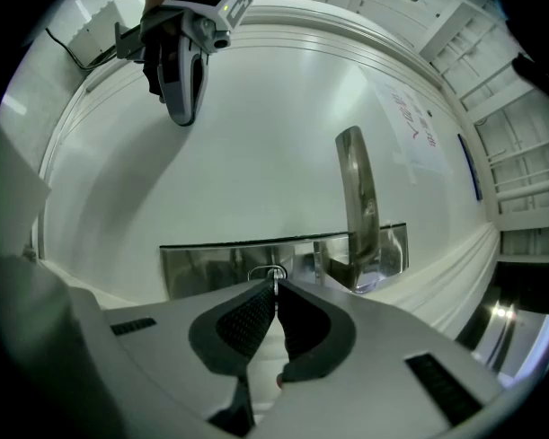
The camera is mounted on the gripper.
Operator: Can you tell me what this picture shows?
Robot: A wide-angle view from a gripper with dark fingertips close to the shiny metal plate and handle of a white door, with another gripper reaching in from above and a sheet of paper with red writing stuck to the door.
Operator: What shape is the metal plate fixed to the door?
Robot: It is a long, narrow rectangle that looks slightly curved through the lens.
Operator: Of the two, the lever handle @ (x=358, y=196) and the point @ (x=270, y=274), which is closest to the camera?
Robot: the lever handle
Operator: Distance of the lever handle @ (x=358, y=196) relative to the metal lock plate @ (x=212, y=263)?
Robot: 5.7 in
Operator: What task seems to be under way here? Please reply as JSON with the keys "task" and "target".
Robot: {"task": "working at the lock area of a door with a gripper", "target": "metal plate on a white door"}
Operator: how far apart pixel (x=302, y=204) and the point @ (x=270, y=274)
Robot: 3.3 in
